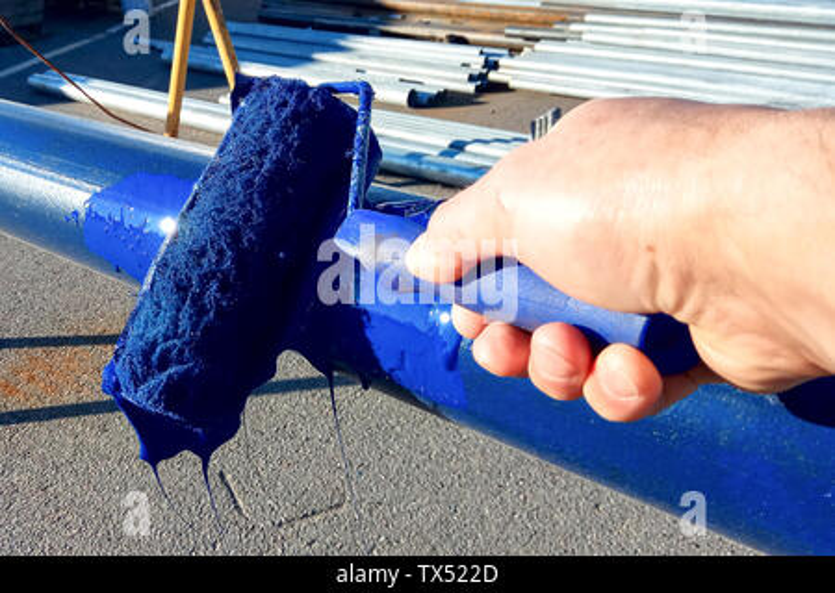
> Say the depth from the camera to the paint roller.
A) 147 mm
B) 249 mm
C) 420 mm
C
